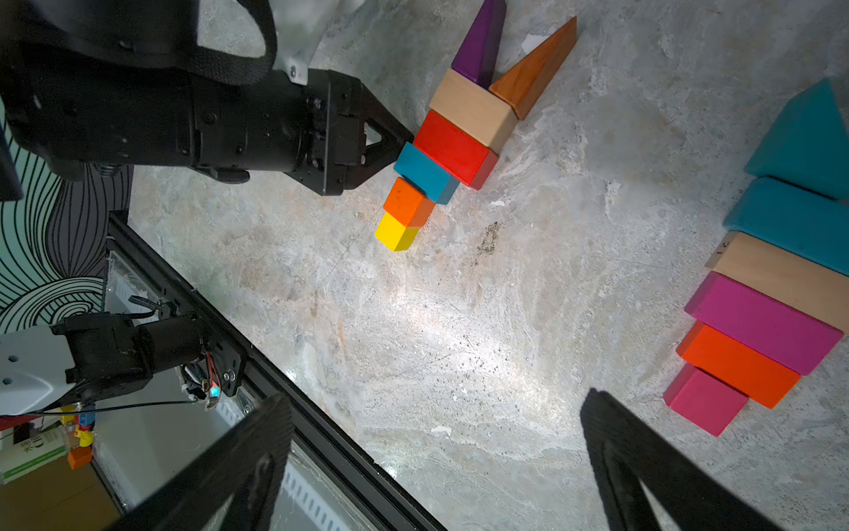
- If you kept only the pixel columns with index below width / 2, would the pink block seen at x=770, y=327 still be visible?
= no
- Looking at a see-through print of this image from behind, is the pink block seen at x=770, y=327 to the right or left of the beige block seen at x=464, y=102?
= left
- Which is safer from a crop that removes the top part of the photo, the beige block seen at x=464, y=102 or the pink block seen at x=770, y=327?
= the pink block
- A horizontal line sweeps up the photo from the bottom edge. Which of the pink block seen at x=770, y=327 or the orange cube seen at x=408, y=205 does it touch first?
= the pink block
